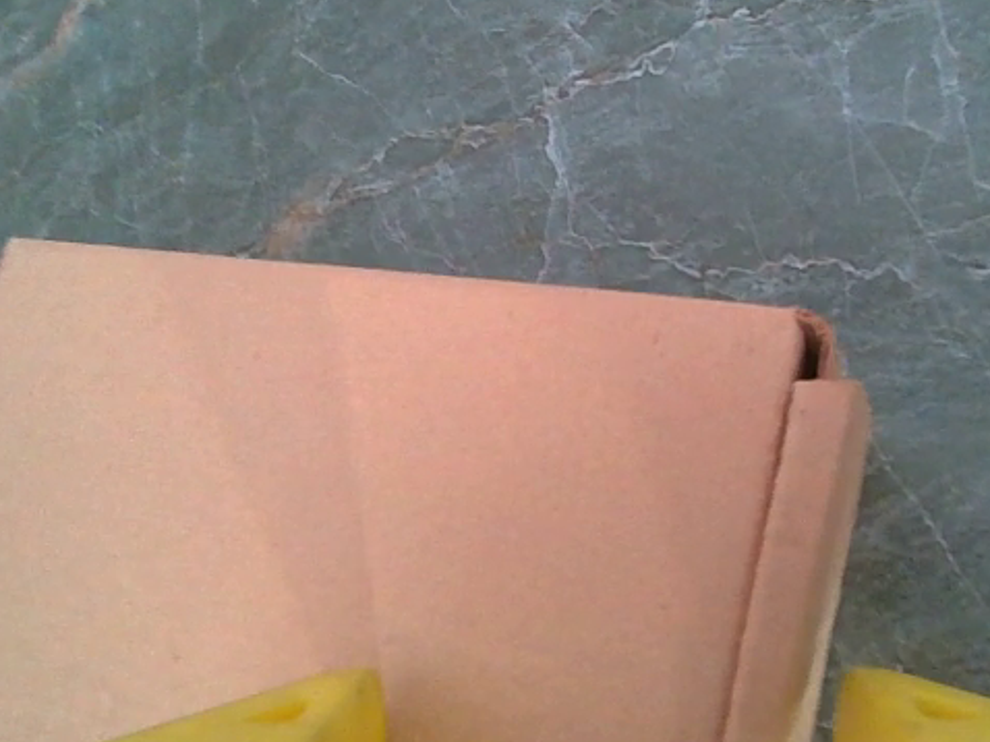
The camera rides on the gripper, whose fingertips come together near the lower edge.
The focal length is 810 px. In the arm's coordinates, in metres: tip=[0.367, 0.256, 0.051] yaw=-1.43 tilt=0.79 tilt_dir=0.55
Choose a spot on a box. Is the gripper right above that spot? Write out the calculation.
Box: at (562, 506)
Spot straight below the gripper: (612, 706)
Gap right in the image ≈ -0.003 m
Gap up in the image ≈ 0.022 m
Image right, in the arm's axes = (cos(yaw), sin(yaw)) = (cos(-1.43), sin(-1.43)) = (0.140, -0.990)
Image up, in the arm's axes = (-sin(yaw), cos(yaw)) = (0.990, 0.140)
Move = gap right · image right + gap up · image up = -0.003 · (0.140, -0.990) + 0.022 · (0.990, 0.140) = (0.021, 0.006) m
New position = tip + move = (0.367, 0.256) + (0.021, 0.006) = (0.388, 0.262) m
Length of the move = √(0.021² + 0.006²) = 0.022 m
Lined up (within 0.02 m)? 0.022 ≥ 0.02, so no
